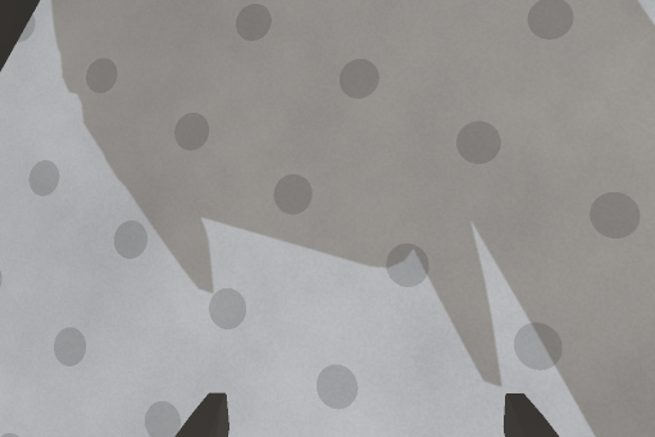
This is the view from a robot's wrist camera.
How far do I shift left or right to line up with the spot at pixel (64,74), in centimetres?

Left: 9.8 centimetres.

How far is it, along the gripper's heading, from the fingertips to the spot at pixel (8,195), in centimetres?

6.1 centimetres.

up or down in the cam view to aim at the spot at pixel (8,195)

Up.

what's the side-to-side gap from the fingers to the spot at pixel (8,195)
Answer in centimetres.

Left: 11.6 centimetres.

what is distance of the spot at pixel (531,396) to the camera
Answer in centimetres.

15.3 centimetres.

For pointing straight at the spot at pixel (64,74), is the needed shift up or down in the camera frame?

Up.

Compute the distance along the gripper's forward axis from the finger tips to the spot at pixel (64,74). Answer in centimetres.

7.3 centimetres.

